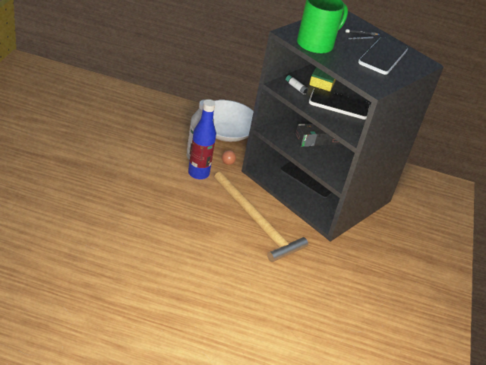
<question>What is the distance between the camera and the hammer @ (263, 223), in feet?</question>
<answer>Roughly 5.9 ft.</answer>
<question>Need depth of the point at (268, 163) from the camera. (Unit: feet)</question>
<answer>About 6.6 ft.</answer>
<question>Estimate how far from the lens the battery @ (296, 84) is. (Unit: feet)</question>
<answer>It's roughly 5.8 ft from the lens.</answer>
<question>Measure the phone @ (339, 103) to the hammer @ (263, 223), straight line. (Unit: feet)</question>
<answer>Best guess: 1.2 ft.</answer>
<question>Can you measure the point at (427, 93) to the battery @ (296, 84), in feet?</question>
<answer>I'd say 1.0 ft.</answer>
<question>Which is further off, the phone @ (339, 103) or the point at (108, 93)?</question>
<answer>My answer is the point at (108, 93).</answer>
